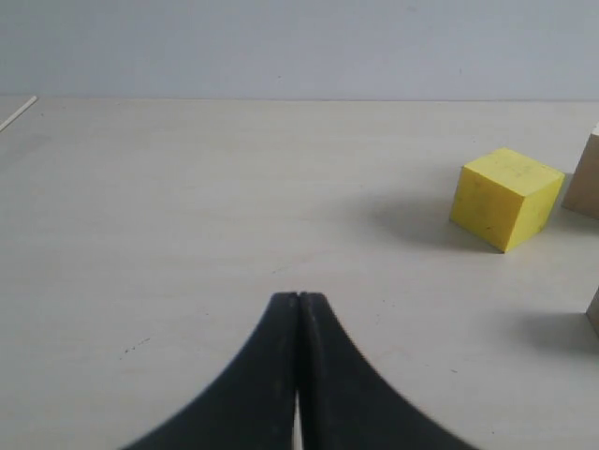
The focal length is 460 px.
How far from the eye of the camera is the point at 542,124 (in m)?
0.607

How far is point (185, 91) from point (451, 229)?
425mm

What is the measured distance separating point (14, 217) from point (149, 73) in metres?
0.294

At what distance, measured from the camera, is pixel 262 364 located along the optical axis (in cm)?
8.2

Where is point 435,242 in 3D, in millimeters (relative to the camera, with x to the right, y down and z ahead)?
(123, 34, 411)

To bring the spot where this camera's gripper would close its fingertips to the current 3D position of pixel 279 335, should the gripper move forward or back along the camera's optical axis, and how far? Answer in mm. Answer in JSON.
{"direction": "back", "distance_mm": 27}

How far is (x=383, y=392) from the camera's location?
0.074 m

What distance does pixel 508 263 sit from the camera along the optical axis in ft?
1.277

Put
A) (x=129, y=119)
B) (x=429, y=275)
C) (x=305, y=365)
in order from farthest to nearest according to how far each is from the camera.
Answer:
(x=129, y=119), (x=429, y=275), (x=305, y=365)

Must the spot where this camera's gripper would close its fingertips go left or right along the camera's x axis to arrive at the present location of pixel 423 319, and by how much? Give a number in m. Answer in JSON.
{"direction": "right", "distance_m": 0.091}

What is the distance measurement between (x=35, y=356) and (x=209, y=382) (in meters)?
0.121

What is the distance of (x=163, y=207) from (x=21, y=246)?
4.82 inches

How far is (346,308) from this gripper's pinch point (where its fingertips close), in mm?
234

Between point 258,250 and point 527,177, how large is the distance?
23.3 cm

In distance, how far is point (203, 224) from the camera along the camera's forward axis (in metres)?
0.428

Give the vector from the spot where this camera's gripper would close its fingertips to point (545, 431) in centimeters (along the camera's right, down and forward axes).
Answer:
(14.3, 10.1, 15.3)

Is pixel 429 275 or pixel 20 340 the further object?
pixel 429 275

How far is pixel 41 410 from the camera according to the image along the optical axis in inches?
11.06

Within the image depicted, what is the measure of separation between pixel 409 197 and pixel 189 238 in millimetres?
221

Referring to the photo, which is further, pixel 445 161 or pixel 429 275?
pixel 445 161

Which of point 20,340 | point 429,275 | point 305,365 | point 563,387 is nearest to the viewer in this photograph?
point 305,365

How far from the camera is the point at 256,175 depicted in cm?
49.9

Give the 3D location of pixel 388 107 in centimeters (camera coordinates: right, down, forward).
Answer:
(12.8, -13.5, 64.7)

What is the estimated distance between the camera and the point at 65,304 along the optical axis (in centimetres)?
34.9

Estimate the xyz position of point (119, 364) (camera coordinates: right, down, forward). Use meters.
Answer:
(-0.118, 0.106, 0.307)

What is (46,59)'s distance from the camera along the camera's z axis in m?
0.635

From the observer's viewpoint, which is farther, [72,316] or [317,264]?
[317,264]
